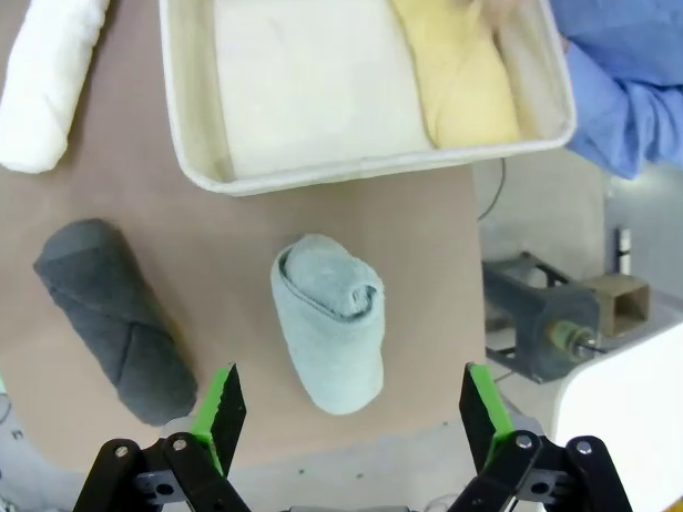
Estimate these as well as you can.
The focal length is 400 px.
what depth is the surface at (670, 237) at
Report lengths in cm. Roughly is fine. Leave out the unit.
156

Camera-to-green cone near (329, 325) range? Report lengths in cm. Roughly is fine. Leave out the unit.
22

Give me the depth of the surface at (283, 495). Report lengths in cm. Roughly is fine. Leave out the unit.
144

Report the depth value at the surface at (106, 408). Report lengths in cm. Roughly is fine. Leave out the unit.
39

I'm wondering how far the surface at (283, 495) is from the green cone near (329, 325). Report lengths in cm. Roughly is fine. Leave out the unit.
156

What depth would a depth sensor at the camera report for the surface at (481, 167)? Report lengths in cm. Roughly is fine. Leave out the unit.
134

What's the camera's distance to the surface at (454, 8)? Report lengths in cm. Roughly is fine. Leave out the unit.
30

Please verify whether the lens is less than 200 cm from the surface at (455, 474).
yep

